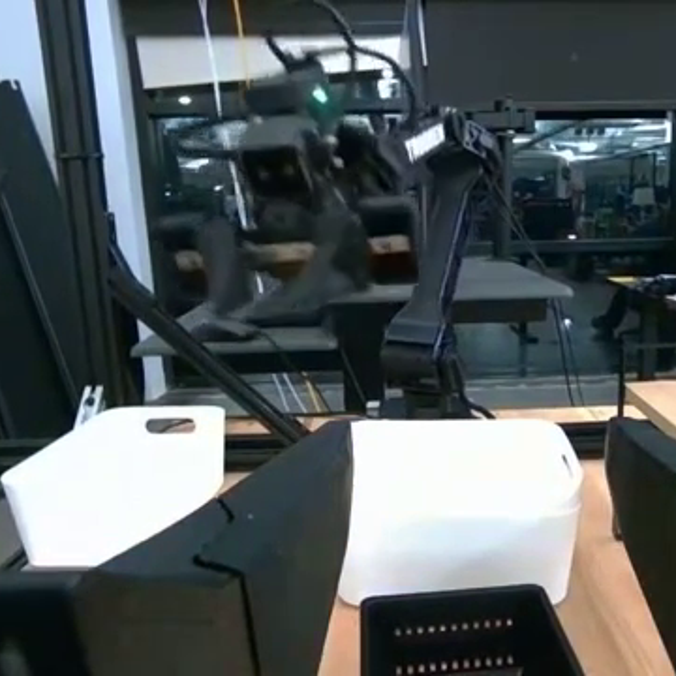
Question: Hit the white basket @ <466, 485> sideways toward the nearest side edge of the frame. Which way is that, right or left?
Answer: right

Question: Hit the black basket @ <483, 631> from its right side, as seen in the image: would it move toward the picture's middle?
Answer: yes

